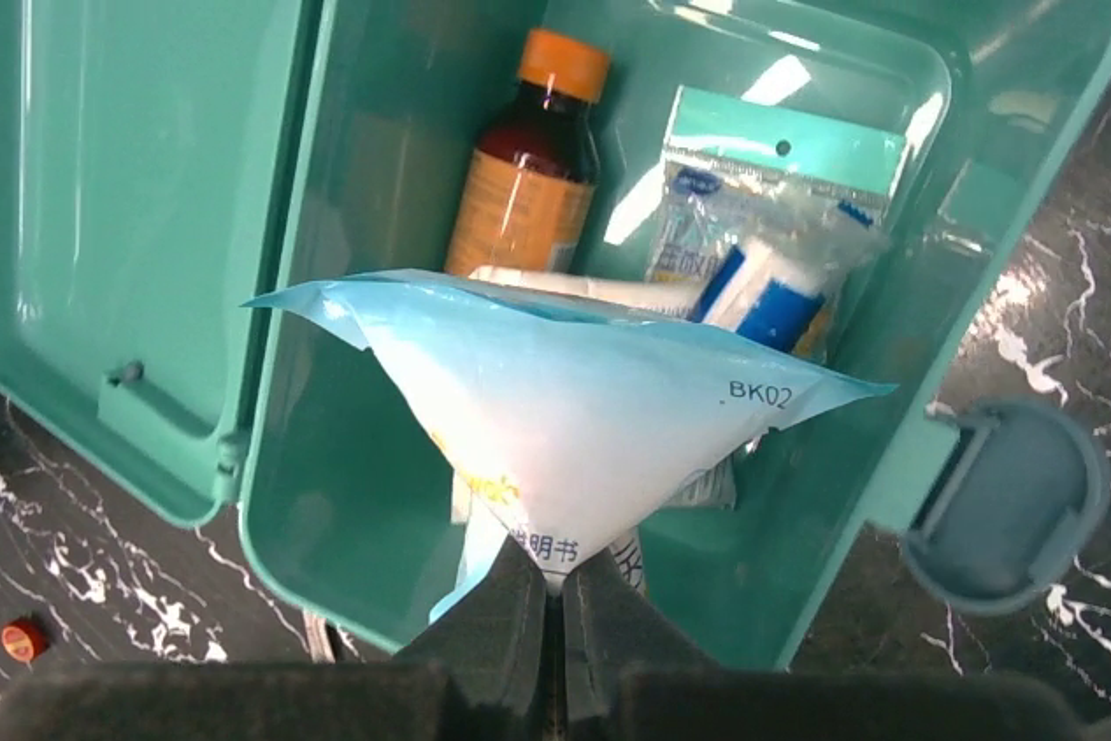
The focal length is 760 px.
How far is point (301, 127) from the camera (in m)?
0.189
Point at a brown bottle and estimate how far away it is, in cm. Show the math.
Location: (536, 165)
Opposite edges: (475, 145), (595, 179)
Size in the image = √((595 - 475)² + (179 - 145)²) = 125 px
Actual size ≈ 4.1 cm
Depth = focal length × actual size / size in the image = 760 × 4.1 / 125 = 24.9 cm
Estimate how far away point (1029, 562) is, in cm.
16.2
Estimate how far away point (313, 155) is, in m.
0.182
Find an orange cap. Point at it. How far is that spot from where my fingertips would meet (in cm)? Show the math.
Where the fingertips would meet: pixel (556, 527), depth ≈ 14.9 cm
Orange cap: pixel (562, 62), depth ≈ 24.0 cm
Forward = object depth - fingertip depth = 24.0 - 14.9 = 9.1 cm
Right of the fingertips ≈ 0.1 cm
Down from the fingertips ≈ -13.5 cm
Total distance = √(forward² + right² + down²) = √(9.1² + 0.1² + (-13.5)²) = 16.3 cm
